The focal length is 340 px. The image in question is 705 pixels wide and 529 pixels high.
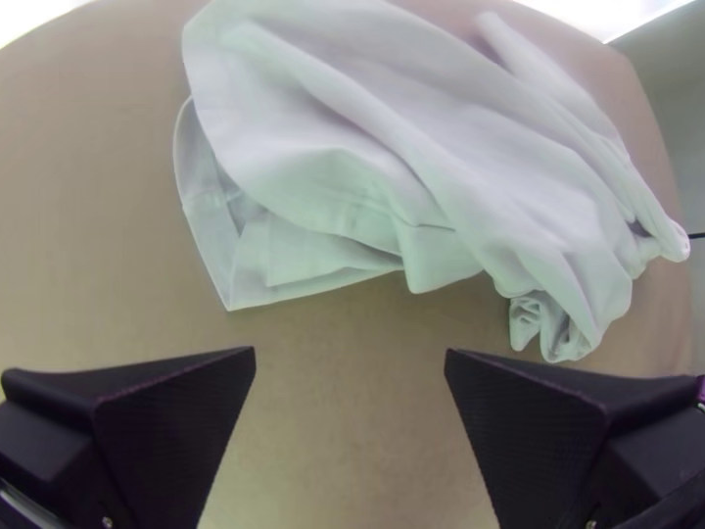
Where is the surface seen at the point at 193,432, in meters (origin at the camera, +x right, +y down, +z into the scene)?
(-0.039, 0.041, 0.069)

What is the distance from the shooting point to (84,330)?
0.16 metres

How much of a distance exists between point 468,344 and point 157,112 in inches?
11.14

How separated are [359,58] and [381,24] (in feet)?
0.12

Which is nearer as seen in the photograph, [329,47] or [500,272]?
[500,272]

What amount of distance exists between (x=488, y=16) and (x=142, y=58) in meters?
0.33

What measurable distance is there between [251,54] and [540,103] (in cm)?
22.5

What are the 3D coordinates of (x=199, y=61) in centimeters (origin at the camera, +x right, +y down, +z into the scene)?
(-10.7, -14.4, 18.8)

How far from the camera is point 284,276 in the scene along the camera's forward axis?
0.644 ft

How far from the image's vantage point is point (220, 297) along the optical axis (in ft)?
0.63

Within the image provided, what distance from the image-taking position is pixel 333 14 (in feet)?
0.67

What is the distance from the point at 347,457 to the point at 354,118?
21.9 cm

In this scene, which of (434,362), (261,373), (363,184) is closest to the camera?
(363,184)

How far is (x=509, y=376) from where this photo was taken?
7.1cm

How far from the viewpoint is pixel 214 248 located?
19.2 cm

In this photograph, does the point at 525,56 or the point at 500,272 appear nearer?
the point at 500,272

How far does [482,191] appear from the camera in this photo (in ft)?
0.55

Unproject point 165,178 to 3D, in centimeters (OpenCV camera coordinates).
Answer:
(-11.7, -5.5, 18.6)

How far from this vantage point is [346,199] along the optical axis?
167 mm

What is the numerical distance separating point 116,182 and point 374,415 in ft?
0.77

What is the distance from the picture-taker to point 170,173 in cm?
18.7

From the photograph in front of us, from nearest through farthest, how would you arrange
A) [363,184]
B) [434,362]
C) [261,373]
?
1. [363,184]
2. [261,373]
3. [434,362]

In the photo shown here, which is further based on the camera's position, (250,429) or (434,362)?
(434,362)
